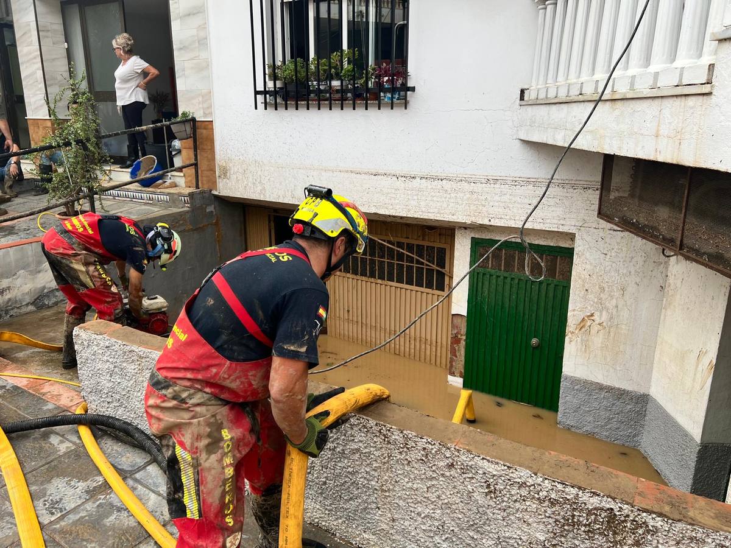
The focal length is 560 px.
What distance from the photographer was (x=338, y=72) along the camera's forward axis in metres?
6.55

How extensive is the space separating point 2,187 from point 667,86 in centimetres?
1043

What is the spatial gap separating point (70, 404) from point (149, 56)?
9.60 metres

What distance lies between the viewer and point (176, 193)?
7906mm

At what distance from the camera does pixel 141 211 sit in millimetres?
7770

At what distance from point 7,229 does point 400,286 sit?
17.9 ft

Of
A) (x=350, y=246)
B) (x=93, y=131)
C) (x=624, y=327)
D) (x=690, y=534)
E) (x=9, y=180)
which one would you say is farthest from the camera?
(x=9, y=180)

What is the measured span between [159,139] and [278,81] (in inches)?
180

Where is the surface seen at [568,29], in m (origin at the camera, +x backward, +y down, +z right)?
(-4.45, -1.96, 1.63)

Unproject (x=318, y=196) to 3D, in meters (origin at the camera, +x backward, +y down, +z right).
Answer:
(-2.47, -0.34, -0.21)

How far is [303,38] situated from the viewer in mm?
6898

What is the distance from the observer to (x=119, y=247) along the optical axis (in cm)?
508

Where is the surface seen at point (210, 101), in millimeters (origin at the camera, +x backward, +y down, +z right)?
(-7816, -2430, -2182)

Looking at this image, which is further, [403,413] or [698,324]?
[698,324]

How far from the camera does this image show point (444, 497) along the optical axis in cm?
248

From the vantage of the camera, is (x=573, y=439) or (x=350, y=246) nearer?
(x=350, y=246)

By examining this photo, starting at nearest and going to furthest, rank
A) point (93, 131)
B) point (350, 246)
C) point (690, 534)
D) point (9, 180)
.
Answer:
point (690, 534) → point (350, 246) → point (93, 131) → point (9, 180)

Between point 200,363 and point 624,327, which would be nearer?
point 200,363

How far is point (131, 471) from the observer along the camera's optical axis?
11.8 feet

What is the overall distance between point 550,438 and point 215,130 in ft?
19.5

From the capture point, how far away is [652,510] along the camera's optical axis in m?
2.00

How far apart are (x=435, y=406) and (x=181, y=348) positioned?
16.4 ft

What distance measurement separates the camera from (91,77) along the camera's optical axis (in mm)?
10234
